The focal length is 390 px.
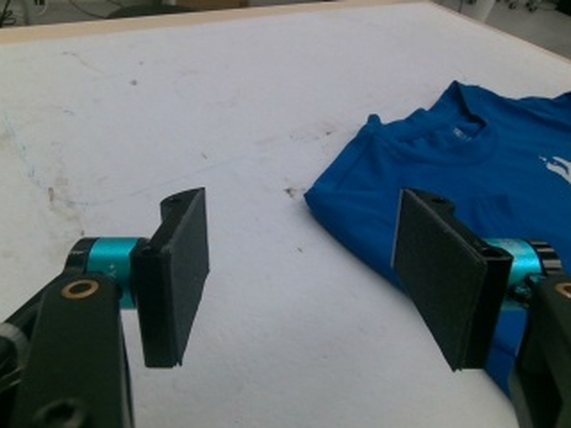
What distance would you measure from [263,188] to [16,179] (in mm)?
132

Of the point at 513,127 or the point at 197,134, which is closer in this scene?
the point at 197,134

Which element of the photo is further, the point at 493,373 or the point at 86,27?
the point at 86,27

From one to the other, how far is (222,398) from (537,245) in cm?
11.3

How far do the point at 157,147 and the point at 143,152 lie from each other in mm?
10

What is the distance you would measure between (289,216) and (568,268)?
0.530ft

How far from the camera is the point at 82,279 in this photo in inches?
2.75

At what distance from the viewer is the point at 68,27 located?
13.17 inches

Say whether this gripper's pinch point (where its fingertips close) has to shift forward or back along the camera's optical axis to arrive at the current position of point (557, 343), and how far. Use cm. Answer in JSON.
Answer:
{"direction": "back", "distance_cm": 4.9}

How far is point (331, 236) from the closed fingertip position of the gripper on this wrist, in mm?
100

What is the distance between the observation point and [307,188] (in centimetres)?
23.6

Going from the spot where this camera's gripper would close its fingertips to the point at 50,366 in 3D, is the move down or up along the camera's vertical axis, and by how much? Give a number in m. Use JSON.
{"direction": "down", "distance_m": 0.019}

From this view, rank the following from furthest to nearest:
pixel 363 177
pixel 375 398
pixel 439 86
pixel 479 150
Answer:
pixel 439 86 → pixel 479 150 → pixel 363 177 → pixel 375 398

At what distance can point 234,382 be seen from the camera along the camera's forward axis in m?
0.145

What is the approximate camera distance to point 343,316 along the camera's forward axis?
0.576 feet

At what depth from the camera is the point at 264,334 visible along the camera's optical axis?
6.37 inches

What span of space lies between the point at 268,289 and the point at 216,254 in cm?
3.1

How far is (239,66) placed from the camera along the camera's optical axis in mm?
337

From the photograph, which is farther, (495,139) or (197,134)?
(495,139)

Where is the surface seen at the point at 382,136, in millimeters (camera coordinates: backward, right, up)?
(-271, 67, 54)

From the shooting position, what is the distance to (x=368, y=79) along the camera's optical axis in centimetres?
36.6

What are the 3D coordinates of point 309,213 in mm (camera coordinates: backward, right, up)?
(-220, 13, 0)

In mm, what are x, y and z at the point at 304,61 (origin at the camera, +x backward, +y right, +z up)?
(-369, 17, 145)

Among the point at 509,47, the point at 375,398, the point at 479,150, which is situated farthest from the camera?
the point at 509,47

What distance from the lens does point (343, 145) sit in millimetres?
276

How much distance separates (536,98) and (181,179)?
0.350 meters

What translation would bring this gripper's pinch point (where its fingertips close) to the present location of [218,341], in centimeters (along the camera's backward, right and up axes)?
(-4.4, -3.2, -5.0)
